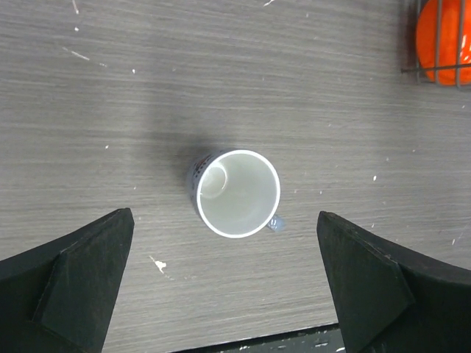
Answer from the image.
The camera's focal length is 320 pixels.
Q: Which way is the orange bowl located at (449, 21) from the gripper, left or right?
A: Right
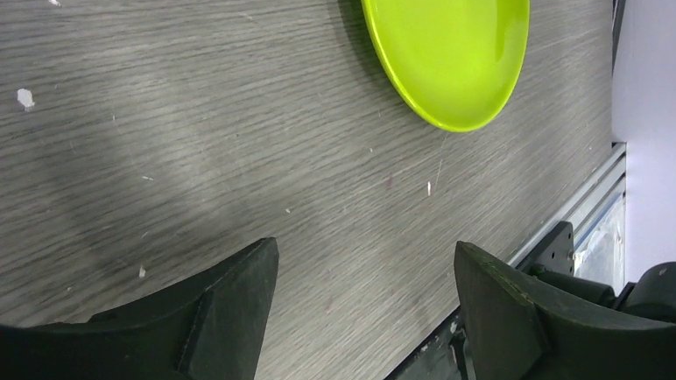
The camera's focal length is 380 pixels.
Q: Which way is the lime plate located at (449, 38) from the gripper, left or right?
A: Right
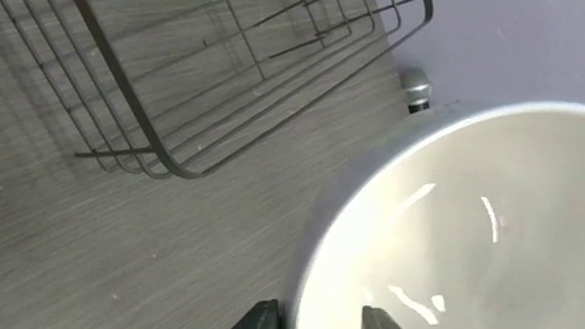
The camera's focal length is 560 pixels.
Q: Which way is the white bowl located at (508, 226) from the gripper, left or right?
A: Right
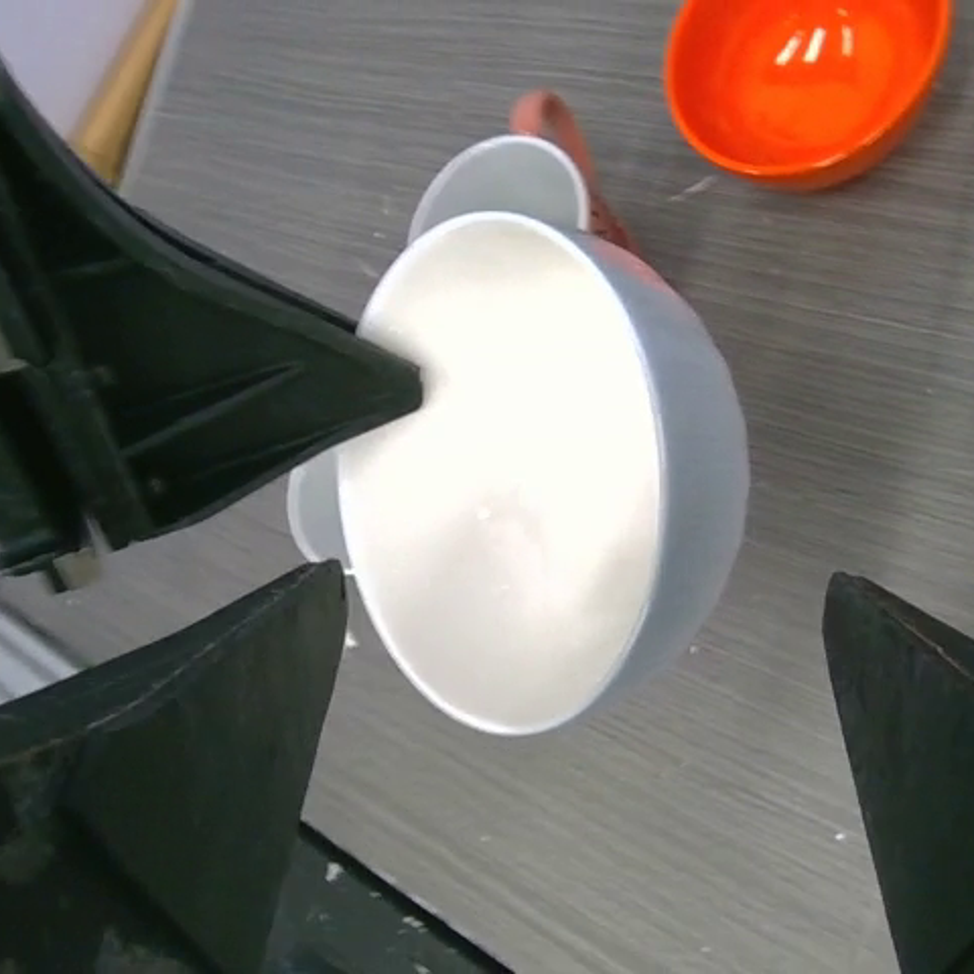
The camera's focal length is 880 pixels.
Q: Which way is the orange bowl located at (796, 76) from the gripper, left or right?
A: Right
